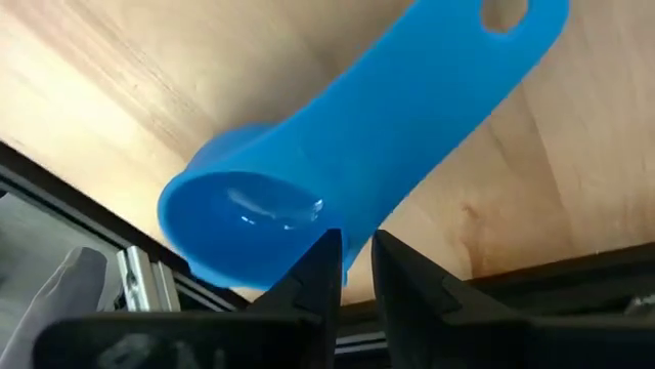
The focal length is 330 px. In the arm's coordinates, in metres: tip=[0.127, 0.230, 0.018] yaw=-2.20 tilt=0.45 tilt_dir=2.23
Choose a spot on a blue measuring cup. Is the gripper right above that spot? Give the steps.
Blue measuring cup: pixel (338, 164)
Where the gripper would land: (364, 167)
Error right in the picture: about -0.008 m
Error up in the picture: about 0.026 m
Picture right, in the arm's axes = (cos(yaw), sin(yaw)) = (cos(-2.20), sin(-2.20)) = (-0.589, -0.808)
Picture up, in the arm's axes = (-sin(yaw), cos(yaw)) = (0.808, -0.589)
Move = error right * picture right + error up * picture up = -0.008 * (-0.589, -0.808) + 0.026 * (0.808, -0.589) = (0.026, -0.009) m
Target = tip + move = (0.127, 0.230) + (0.026, -0.009) = (0.153, 0.221) m
Length of the move = sqrt(0.026^2 + (-0.009)^2) = 0.028 m
Lined up (within 0.02 m)? 0.028 >= 0.02, so no
